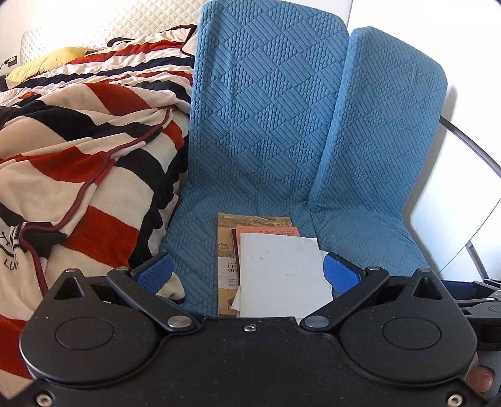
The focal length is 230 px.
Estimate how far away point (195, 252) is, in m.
0.482
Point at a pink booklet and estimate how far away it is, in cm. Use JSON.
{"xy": [266, 231], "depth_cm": 52.6}
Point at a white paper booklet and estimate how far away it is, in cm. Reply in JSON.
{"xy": [282, 275], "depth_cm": 41.6}
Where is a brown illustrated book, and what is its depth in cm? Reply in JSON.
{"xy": [224, 250], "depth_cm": 49.3}
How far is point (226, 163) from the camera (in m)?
0.619
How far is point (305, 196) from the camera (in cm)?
65.6
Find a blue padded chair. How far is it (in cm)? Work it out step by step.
Pixel: (269, 132)
Endpoints: (189, 148), (317, 170)
Apparent span = √((317 − 189)² + (170 − 148)²) = 130 px
True span ≈ 34.6 cm
Distance = focal length × true span / apparent span = 230 × 34.6 / 130 = 61.2 cm
